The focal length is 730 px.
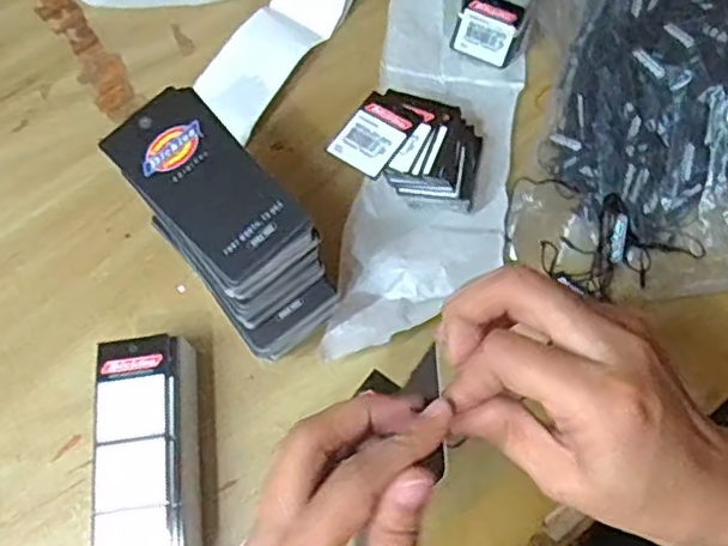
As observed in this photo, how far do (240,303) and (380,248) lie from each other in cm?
10.1

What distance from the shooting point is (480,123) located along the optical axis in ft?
1.529

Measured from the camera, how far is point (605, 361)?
0.218 meters

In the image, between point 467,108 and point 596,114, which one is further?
point 467,108

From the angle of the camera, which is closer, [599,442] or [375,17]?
[599,442]

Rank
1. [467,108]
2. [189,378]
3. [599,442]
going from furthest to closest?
1. [467,108]
2. [189,378]
3. [599,442]

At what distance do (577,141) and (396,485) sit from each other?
27.9 centimetres

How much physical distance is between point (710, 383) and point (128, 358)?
320 millimetres

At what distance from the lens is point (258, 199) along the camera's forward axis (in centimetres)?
35.9

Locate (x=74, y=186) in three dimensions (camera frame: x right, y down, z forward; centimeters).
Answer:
(-18.3, -5.5, 47.3)

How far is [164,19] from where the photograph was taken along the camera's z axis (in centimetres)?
51.5

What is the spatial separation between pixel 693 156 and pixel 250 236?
25.8 centimetres

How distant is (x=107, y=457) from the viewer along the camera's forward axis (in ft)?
1.221

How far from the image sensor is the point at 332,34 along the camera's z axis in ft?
1.632

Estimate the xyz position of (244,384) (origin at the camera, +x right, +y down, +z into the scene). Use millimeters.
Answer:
(-67, 64, 418)

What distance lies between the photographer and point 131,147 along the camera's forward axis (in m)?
0.377

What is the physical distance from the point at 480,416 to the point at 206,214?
0.182 metres

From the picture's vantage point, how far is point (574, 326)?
22.4cm

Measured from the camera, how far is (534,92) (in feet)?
1.535

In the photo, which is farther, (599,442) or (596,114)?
(596,114)

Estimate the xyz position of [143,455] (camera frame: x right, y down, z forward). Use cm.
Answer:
(-11.0, 9.1, 37.0)

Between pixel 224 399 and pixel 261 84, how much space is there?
20.2 cm

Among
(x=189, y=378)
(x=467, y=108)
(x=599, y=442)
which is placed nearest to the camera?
(x=599, y=442)
